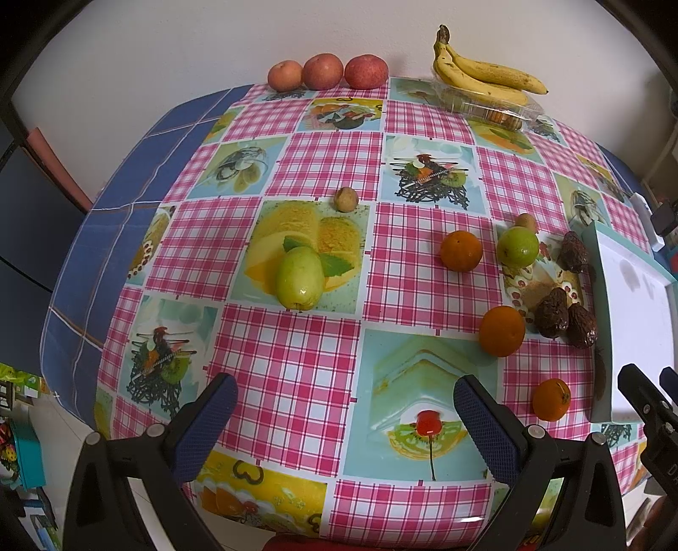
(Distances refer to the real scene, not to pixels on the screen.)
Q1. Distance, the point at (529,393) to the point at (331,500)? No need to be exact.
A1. 7in

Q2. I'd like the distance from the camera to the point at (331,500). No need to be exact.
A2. 6in

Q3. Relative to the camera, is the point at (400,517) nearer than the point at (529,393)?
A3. yes

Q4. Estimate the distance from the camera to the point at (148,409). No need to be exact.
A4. 7in

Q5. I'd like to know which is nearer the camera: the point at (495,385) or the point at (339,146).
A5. the point at (495,385)

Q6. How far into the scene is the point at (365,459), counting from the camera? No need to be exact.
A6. 6in

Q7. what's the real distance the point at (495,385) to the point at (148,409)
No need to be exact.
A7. 12in

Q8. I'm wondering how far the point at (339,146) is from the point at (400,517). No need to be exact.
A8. 15in

